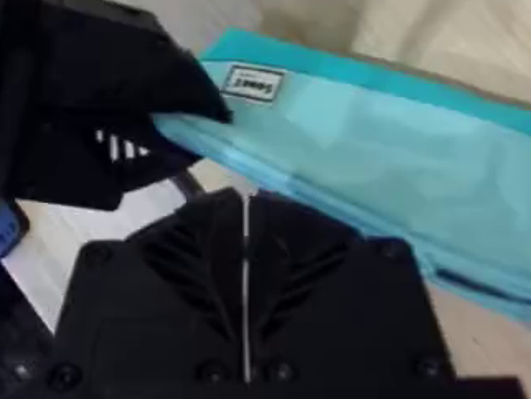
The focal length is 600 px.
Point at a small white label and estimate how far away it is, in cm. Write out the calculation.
Location: (253, 81)
Opposite edges: (229, 76), (278, 88)
Size in pixels = √((278 − 229)² + (88 − 76)²) = 50 px
Real size ≈ 2.6 cm
Depth = focal length × real size ÷ size in pixels = 600 × 2.6 ÷ 50 = 31.2 cm
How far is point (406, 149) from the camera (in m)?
0.260
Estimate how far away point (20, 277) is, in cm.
54.3
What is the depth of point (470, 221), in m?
0.233
